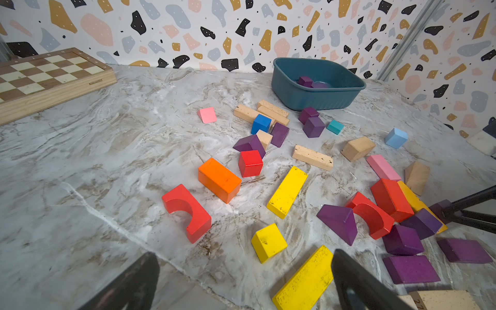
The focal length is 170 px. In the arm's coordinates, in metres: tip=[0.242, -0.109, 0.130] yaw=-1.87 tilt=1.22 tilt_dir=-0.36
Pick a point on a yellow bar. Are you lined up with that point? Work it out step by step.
Yellow bar: at (303, 278)
Where the gripper would land if lowered straight down: (224, 293)
Offset right in the picture ≈ 0.082 m
Offset up in the picture ≈ 0.012 m
Picture right, in the arm's axes = (cos(yaw), sin(yaw)) = (cos(-1.87), sin(-1.87)) = (-0.295, -0.956)
Picture up, in the arm's axes = (-sin(yaw), cos(yaw)) = (0.956, -0.295)
Move = offset right × picture right + offset up × picture up = 0.082 × (-0.295, -0.956) + 0.012 × (0.956, -0.295) = (-0.013, -0.082) m
New position = tip + move = (0.242, -0.109) + (-0.013, -0.082) = (0.229, -0.191) m
Length of the move = √((-0.013)² + (-0.082)²) = 0.083 m
Lined up (within 0.02 m)? 0.083 ≥ 0.02, so no
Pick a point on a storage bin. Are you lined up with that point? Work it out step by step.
Storage bin: at (316, 101)
Where the gripper would land if lowered straight down: (224, 293)
Offset right in the picture ≈ 0.195 m
Offset up in the picture ≈ 0.365 m
Picture right, in the arm's axes = (cos(yaw), sin(yaw)) = (cos(-1.87), sin(-1.87)) = (-0.295, -0.956)
Picture up, in the arm's axes = (-sin(yaw), cos(yaw)) = (0.956, -0.295)
Move = offset right × picture right + offset up × picture up = 0.195 × (-0.295, -0.956) + 0.365 × (0.956, -0.295) = (0.291, -0.294) m
New position = tip + move = (0.242, -0.109) + (0.291, -0.294) = (0.533, -0.403) m
Length of the move = √(0.291² + (-0.294)²) = 0.414 m
Lined up (within 0.02 m)? 0.414 ≥ 0.02, so no
